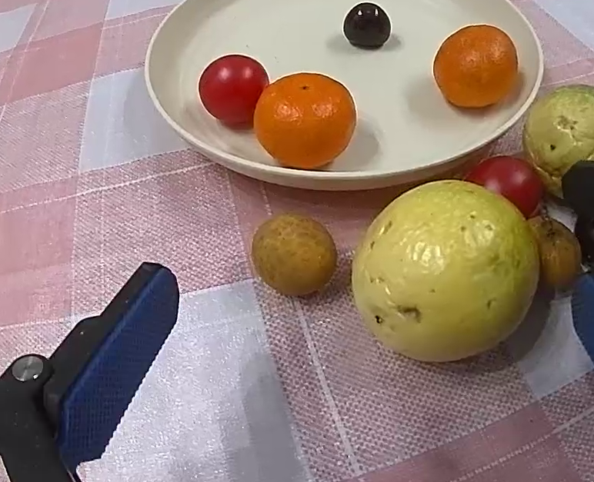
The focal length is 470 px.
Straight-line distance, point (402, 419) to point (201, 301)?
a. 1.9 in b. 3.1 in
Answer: b
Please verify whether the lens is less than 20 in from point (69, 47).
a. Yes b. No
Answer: a
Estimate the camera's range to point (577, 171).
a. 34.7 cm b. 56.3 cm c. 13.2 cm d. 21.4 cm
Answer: c
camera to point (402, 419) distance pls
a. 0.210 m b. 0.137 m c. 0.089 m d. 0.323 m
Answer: b
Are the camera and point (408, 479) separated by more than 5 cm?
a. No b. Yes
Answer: b
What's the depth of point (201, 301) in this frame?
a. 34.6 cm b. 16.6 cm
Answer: b
